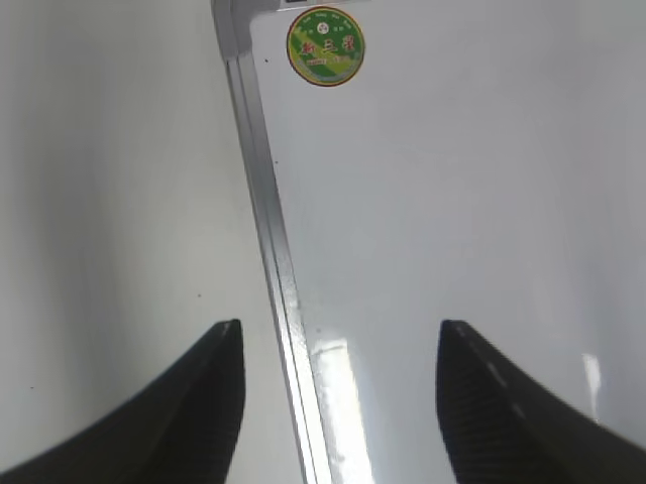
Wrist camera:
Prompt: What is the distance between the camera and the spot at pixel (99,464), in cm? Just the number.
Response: 6.5

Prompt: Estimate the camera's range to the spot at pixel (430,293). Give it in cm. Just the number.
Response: 34.8

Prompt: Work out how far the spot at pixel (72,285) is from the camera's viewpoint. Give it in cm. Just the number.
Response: 31.6

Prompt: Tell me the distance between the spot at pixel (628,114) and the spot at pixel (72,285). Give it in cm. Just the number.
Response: 40.7

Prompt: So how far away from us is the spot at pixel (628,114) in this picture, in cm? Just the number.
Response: 37.2

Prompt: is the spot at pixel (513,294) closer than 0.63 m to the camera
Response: Yes

